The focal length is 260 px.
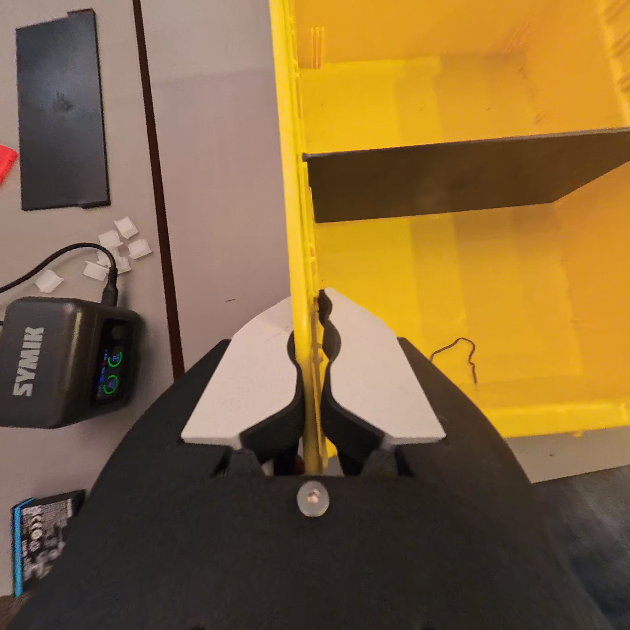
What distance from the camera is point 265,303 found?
20.3 centimetres

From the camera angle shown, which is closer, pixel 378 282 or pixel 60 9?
pixel 378 282

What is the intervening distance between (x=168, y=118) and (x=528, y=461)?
0.39 metres

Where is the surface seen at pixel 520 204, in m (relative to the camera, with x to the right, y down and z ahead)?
(0.151, -0.081, 0.195)

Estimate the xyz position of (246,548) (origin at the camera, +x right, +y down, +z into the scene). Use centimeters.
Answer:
(-1.1, 3.8, 4.3)

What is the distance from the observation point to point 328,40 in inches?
7.61

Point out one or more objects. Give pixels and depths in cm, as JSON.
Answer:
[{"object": "battery", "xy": [41, 538], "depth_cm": 18.0}, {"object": "lit screen", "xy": [110, 369], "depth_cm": 17.9}, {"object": "flat black panel", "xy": [61, 109], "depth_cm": 23.5}]

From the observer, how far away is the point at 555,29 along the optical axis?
185 millimetres

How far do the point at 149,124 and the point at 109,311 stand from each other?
17.8 centimetres

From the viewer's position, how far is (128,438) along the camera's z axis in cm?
6.3

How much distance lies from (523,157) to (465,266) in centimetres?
7.2

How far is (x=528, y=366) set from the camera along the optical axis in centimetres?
18.8

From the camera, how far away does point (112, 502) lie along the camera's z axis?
52 mm

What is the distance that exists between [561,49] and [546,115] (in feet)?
0.12

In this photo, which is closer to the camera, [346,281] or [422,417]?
[422,417]

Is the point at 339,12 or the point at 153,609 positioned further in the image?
the point at 339,12

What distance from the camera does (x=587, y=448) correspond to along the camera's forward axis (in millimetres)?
186

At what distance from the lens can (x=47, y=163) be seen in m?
0.23
